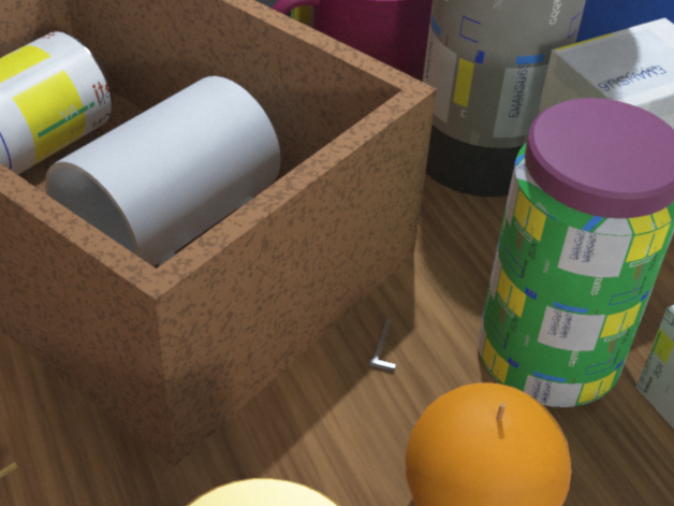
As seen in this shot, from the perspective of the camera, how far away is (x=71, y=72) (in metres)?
0.634

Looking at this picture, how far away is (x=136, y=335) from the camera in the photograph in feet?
1.482

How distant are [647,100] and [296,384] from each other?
0.777ft

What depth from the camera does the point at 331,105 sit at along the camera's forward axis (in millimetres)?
578

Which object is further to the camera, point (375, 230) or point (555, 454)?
point (375, 230)

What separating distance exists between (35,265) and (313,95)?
0.188 meters

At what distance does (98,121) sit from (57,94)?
0.134 feet

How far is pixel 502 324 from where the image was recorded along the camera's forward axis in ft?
1.709

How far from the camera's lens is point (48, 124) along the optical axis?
2.048 ft

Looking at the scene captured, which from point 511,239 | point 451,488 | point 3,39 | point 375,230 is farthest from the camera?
point 3,39

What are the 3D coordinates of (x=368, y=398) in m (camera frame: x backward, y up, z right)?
(-0.541, -0.076, 0.017)

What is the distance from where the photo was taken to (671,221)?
0.459m

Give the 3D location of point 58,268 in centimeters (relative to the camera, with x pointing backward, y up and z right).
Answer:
(-46.7, -0.7, -12.6)

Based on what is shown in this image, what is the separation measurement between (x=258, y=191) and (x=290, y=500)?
10.09 inches

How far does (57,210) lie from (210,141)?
0.116 m

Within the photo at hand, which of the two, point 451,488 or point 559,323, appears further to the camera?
point 559,323

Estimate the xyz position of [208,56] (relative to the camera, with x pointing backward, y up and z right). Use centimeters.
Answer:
(-62.6, 11.9, -7.8)

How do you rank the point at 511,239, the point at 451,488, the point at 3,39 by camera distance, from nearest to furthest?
the point at 451,488, the point at 511,239, the point at 3,39

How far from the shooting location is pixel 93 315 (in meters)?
0.470

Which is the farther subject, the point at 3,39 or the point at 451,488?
the point at 3,39

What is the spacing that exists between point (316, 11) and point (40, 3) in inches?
7.14

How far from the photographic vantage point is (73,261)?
0.453 meters

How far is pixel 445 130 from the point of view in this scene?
0.639 m
